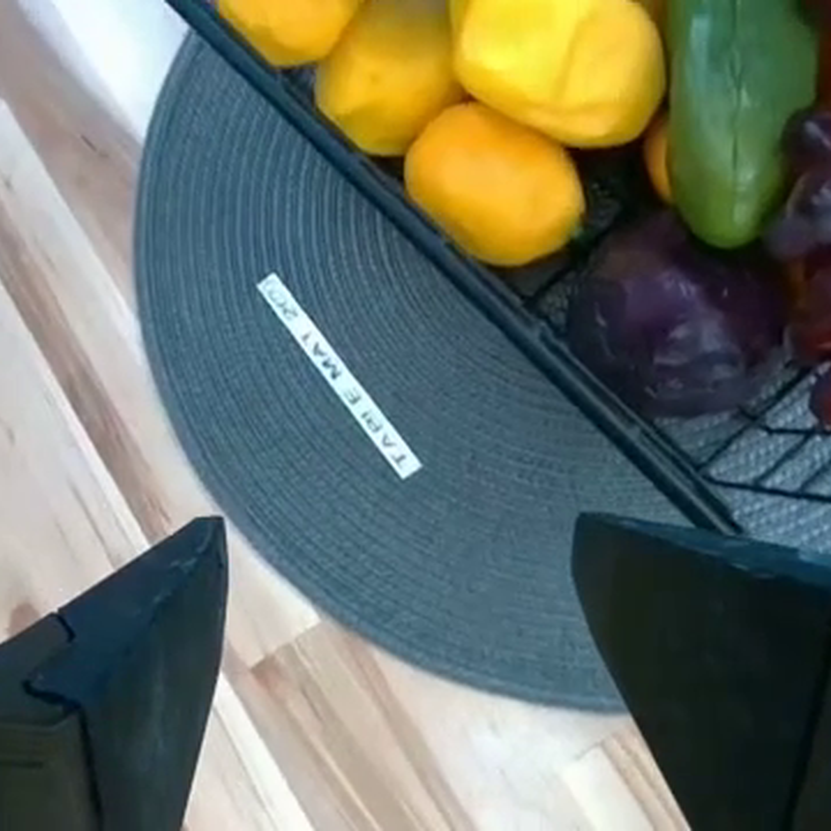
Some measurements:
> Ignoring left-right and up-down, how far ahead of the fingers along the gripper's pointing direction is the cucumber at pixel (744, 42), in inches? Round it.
Still 5 inches.
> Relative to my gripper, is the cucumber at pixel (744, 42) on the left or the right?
That's right.
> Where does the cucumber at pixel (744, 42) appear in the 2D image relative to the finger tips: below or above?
In the 2D image, the cucumber at pixel (744, 42) is above the finger tips.
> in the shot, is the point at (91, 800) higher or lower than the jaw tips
In the shot, the point at (91, 800) appears lower than the jaw tips.
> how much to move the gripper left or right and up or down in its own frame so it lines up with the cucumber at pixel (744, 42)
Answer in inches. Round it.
Move the gripper 4 inches to the right and 3 inches up.
